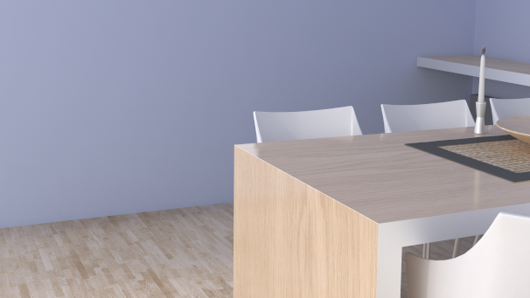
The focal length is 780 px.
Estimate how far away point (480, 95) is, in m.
3.021
